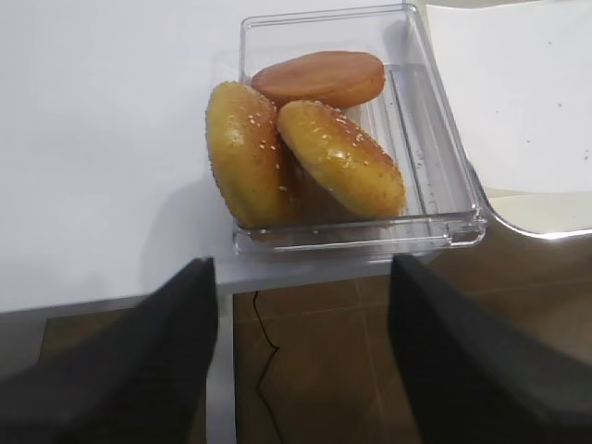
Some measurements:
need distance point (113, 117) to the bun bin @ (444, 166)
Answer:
About 252 millimetres.
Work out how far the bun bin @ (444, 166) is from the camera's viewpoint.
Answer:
About 284 millimetres.
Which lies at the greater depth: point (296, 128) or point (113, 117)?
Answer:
Point (113, 117).
